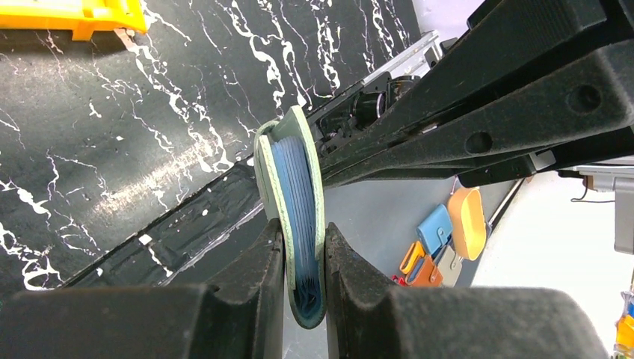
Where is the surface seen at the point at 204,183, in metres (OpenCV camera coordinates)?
(-0.135, 0.001, 0.409)

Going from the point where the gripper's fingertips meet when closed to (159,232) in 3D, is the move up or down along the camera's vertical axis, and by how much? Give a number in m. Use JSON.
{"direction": "down", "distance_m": 0.041}

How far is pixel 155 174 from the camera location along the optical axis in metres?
0.371

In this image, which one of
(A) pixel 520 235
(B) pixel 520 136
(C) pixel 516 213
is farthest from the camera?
(C) pixel 516 213

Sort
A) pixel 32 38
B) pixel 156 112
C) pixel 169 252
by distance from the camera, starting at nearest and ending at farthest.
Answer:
pixel 32 38 → pixel 156 112 → pixel 169 252

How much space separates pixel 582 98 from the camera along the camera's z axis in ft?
0.300

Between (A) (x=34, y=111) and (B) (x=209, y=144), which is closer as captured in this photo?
(A) (x=34, y=111)

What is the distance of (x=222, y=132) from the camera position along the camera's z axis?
417 mm

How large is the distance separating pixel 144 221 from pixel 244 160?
5.77 inches

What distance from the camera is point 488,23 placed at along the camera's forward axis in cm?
10.4

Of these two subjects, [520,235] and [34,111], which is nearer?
[34,111]

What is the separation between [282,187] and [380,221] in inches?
21.78

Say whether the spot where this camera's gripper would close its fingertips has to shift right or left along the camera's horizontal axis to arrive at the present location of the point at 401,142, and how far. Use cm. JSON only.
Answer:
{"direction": "right", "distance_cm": 4.1}

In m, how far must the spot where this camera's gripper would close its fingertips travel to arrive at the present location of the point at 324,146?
0.383

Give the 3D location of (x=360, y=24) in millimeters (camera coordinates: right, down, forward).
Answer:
(86, -273, 555)

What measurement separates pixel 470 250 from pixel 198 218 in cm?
69.7

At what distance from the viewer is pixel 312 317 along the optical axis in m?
0.114

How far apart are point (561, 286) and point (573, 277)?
0.117 meters

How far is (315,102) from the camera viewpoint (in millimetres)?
509

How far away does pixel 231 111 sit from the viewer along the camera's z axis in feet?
1.386

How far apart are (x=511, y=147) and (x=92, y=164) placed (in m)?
0.369

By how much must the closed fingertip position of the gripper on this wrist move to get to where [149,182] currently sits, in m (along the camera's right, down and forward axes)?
(-0.182, -0.018, 0.219)

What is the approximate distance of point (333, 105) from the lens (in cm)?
53.4

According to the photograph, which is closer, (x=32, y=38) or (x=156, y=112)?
(x=32, y=38)

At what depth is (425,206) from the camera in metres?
0.745

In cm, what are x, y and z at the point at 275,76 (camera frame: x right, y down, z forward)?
(-5.1, -15.1, 46.0)
